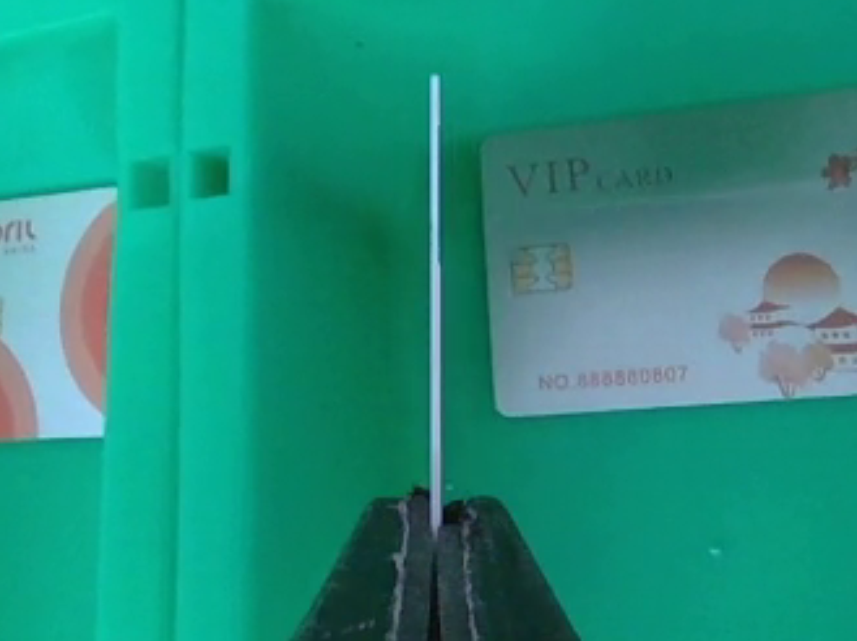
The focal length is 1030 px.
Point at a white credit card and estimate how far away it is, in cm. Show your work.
Pixel: (751, 251)
Opposite edges: (723, 109), (749, 399)
Apparent size = √((749 − 723)² + (399 − 109)²) = 291 px
Real size ≈ 5.2 cm
Depth = focal length × real size / apparent size = 1030 × 5.2 / 291 = 18.4 cm
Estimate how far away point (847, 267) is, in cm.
17.6
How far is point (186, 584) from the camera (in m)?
0.120
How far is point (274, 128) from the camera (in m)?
0.137
